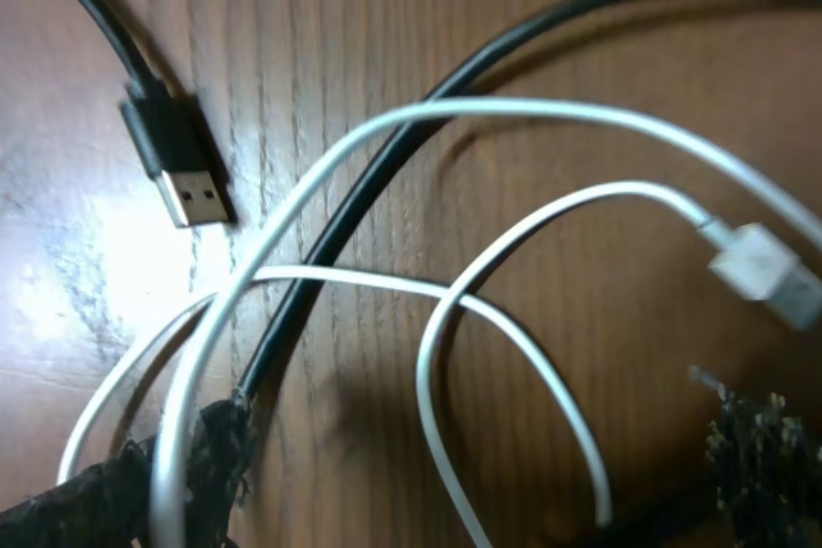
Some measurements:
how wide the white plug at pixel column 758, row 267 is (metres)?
0.015 metres

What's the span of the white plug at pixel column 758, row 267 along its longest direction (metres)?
0.029 metres

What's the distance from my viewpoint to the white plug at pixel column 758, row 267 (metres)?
0.118 metres

